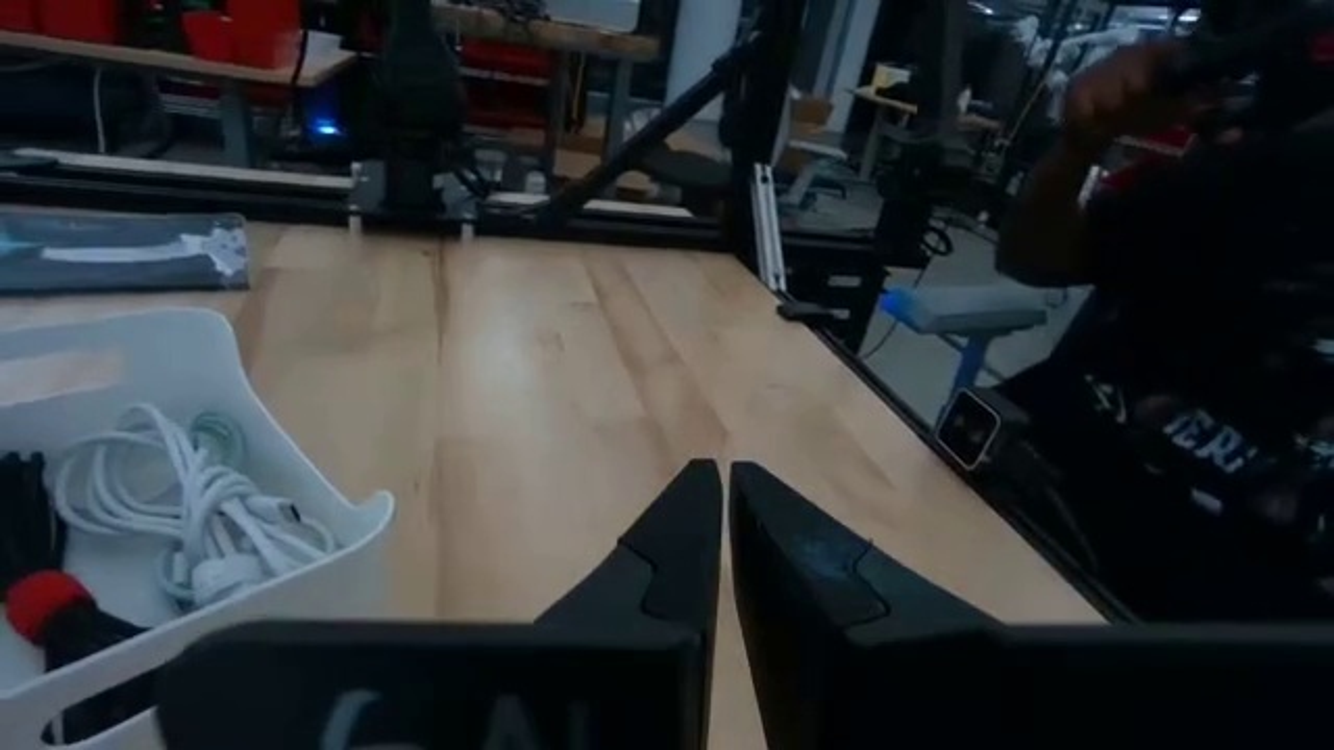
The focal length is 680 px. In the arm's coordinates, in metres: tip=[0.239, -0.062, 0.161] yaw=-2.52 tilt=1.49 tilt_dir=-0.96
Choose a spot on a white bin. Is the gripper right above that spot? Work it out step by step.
White bin: pixel (174, 344)
Going straight down, the gripper lands: below the image
Error right in the image ≈ -0.222 m
Error up in the image ≈ 0.184 m
Image right, in the arm's axes = (cos(yaw), sin(yaw)) = (cos(-2.52), sin(-2.52)) = (-0.813, -0.582)
Image up, in the arm's axes = (-sin(yaw), cos(yaw)) = (0.582, -0.813)
Move = error right · image right + error up · image up = -0.222 · (-0.813, -0.582) + 0.184 · (0.582, -0.813) = (0.288, -0.020) m
Goal = tip + move = (0.239, -0.062) + (0.288, -0.020) = (0.527, -0.082) m
Length of the move = √(0.288² + (-0.020)²) = 0.289 m
Lined up (within 0.02 m)? 0.289 ≥ 0.02, so no
